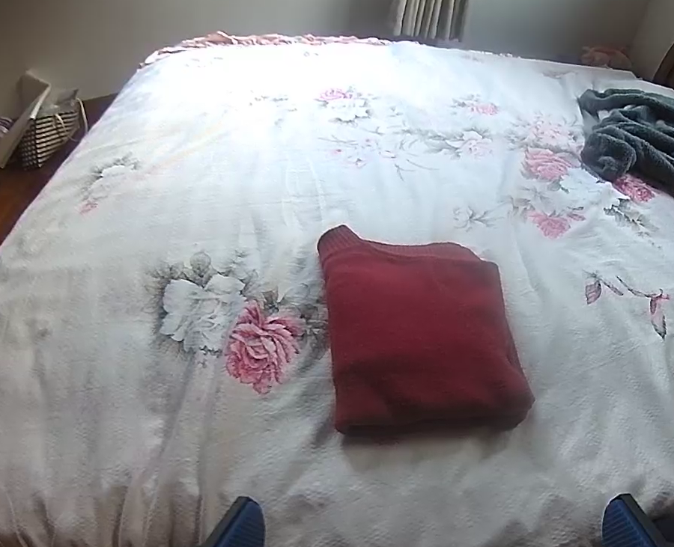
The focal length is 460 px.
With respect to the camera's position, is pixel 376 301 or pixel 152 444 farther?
pixel 376 301

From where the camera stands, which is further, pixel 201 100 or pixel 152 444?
pixel 201 100

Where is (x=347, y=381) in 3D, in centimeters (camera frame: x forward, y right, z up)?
(50.2, 1.1, -11.9)

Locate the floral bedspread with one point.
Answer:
(207, 178)

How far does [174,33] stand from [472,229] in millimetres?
1818

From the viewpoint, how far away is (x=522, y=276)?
65.2 centimetres

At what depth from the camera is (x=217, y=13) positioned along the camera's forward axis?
1.782 meters

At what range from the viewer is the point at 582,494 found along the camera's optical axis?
403mm

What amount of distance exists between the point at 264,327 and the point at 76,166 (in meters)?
0.684

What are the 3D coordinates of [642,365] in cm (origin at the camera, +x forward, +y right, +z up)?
(51.6, 41.1, -11.2)

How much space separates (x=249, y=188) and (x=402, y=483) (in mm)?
565

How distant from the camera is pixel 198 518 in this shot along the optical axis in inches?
16.73

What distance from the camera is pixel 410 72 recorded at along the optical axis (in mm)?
1228

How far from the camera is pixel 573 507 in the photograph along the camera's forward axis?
395mm

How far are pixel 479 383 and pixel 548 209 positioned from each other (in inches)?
17.38

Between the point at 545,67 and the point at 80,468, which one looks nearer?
the point at 80,468

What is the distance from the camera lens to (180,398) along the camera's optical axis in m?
0.499

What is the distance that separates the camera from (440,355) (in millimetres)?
522
